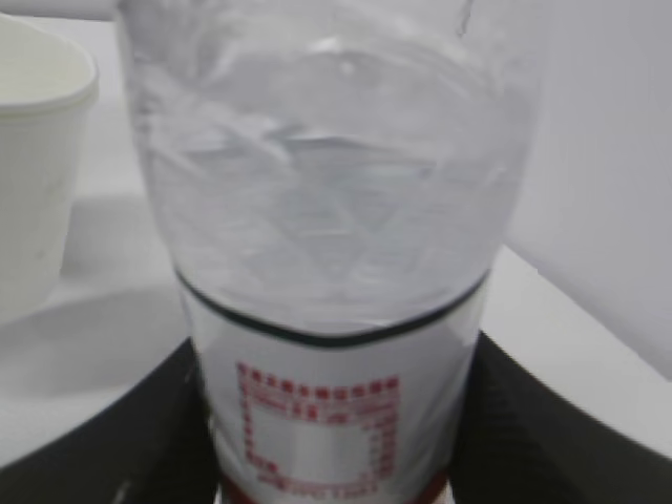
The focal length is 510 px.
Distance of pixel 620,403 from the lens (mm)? 290 mm
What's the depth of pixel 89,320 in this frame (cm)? 25.6 cm
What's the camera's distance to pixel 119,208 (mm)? 341 mm
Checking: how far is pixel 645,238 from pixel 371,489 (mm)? 306 mm
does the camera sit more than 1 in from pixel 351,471 Yes
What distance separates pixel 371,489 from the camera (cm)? 7.8 cm
